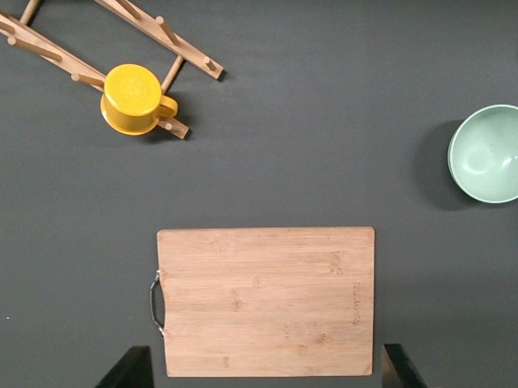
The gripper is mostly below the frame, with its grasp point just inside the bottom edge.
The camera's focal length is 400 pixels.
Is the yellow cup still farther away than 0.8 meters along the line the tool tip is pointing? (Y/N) N.
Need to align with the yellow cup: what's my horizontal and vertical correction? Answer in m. 0.188 meters left, 0.183 meters up.
